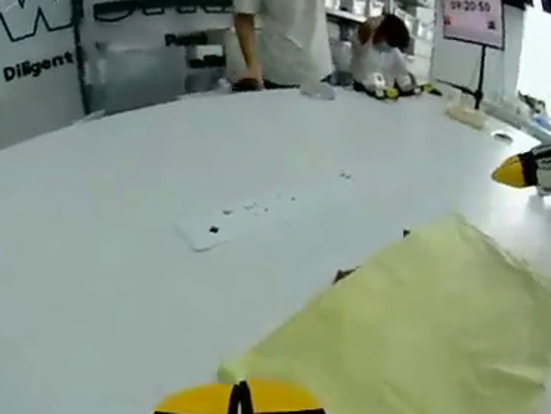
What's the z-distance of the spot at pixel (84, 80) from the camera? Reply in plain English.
The camera sees the spot at pixel (84, 80) at a depth of 1.90 m.
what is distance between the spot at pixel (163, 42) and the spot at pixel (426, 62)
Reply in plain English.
Straight-line distance, the spot at pixel (163, 42) to the spot at pixel (426, 62): 3.92 m.
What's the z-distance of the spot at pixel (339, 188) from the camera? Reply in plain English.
Measured from the camera, the spot at pixel (339, 188) is 0.42 m away.
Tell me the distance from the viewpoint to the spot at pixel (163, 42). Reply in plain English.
Relative to the camera, the spot at pixel (163, 42) sits at a depth of 2.21 m.
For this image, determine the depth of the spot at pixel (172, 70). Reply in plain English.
The z-distance from the camera to the spot at pixel (172, 70) is 1.62 m.
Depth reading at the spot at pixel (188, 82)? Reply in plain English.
From the lens, the spot at pixel (188, 82) is about 1.87 m away.
